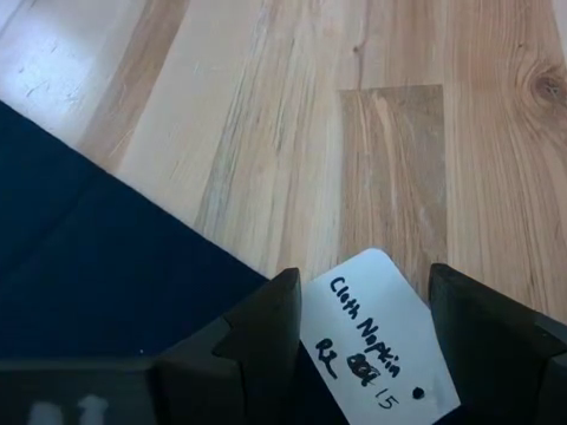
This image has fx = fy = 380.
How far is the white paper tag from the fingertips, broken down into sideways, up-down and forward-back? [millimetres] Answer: Right 1 mm, down 9 mm and back 7 mm.
